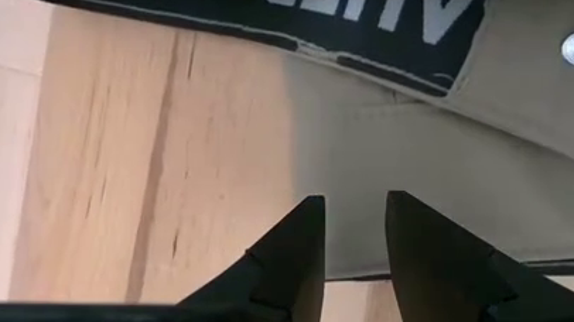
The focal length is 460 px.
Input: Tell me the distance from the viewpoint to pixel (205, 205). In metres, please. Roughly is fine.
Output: About 0.16 m.
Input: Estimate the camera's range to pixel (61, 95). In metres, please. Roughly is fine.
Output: Around 0.16 m.
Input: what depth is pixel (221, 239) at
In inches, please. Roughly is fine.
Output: Estimated at 6 in.
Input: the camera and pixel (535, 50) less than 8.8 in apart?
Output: yes
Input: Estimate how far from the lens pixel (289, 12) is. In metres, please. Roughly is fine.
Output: About 0.12 m.
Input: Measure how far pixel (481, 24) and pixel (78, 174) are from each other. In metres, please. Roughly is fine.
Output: Best guess: 0.14 m.
